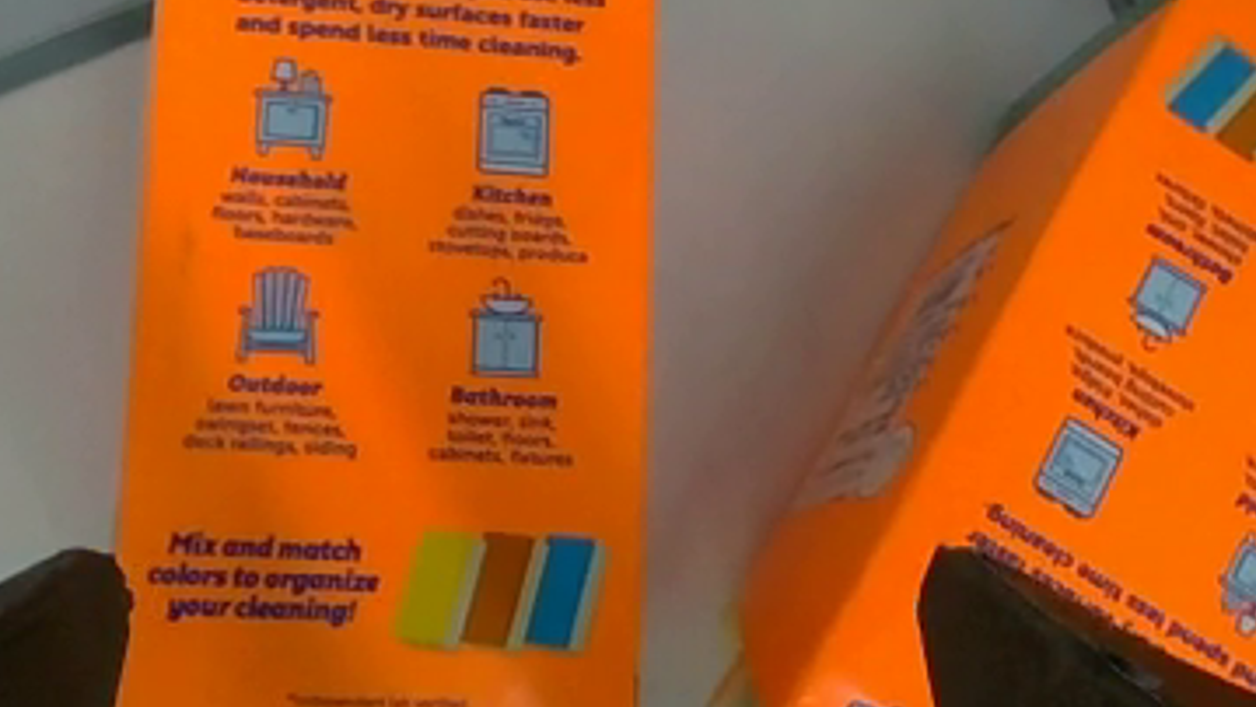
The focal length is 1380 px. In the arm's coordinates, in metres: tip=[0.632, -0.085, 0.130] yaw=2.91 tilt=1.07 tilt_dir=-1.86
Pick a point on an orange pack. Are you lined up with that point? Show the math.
Orange pack: at (383, 467)
Going straight down, the gripper lands at: (488, 591)
Offset right in the image ≈ -0.015 m
Offset up in the image ≈ 0.016 m
Image right, in the arm's axes = (cos(yaw), sin(yaw)) = (cos(2.91), sin(2.91)) = (-0.973, 0.230)
Image up, in the arm's axes = (-sin(yaw), cos(yaw)) = (-0.230, -0.973)
Move = offset right × image right + offset up × image up = -0.015 × (-0.973, 0.230) + 0.016 × (-0.230, -0.973) = (0.011, -0.019) m
Goal = tip + move = (0.632, -0.085) + (0.011, -0.019) = (0.643, -0.104) m
Length of the move = √(0.011² + (-0.019)²) = 0.022 m
Lined up (within 0.02 m)? 0.022 ≥ 0.02, so no
